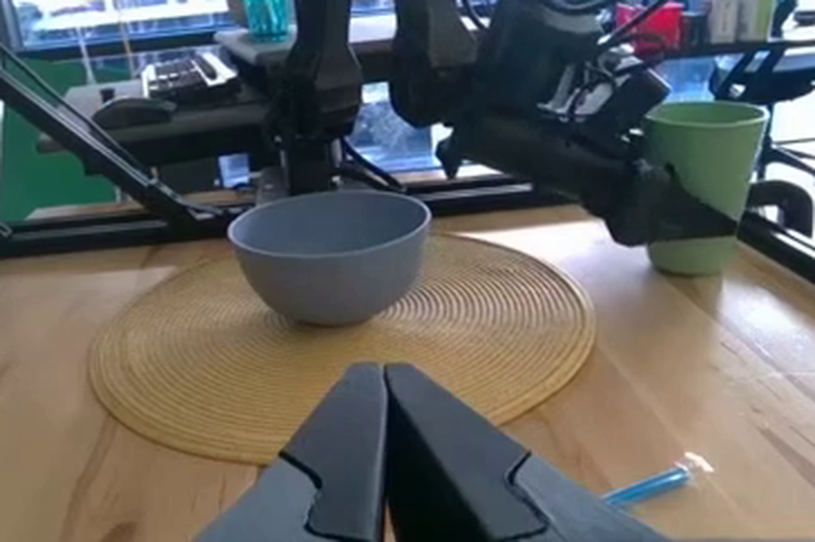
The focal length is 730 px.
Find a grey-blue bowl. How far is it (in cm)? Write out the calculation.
Location: (365, 262)
Opposite edges: (237, 257), (420, 257)
Size in pixels = 420 − 237 = 183 px
Real size ≈ 12.3 cm
Distance = focal length × real size ÷ size in pixels = 730 × 12.3 ÷ 183 = 49.1 cm
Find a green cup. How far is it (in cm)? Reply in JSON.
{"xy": [702, 132], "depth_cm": 50.5}
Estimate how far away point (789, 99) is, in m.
2.908
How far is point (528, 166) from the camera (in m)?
0.545
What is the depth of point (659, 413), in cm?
40.0
